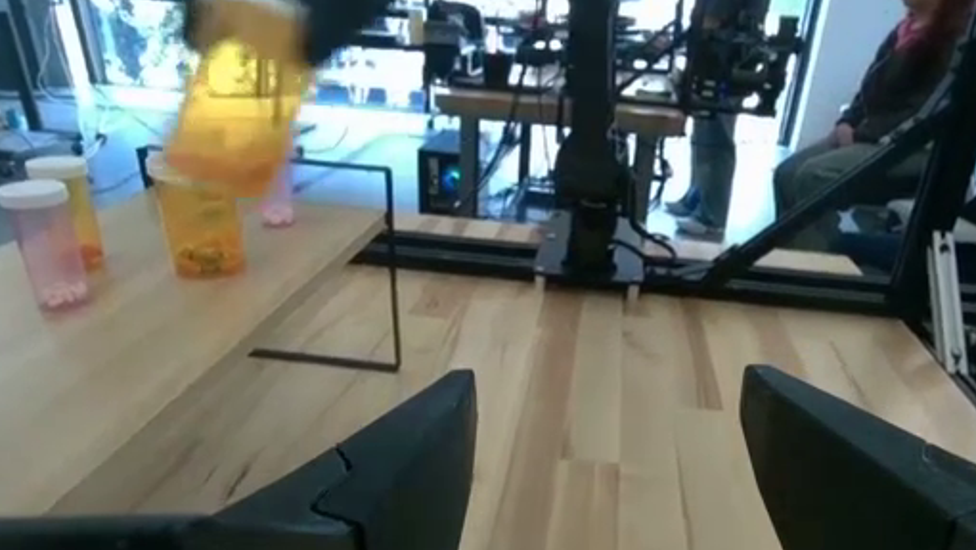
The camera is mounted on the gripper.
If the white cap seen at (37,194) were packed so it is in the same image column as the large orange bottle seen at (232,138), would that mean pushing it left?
no
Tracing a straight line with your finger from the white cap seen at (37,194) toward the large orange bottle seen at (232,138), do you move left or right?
right
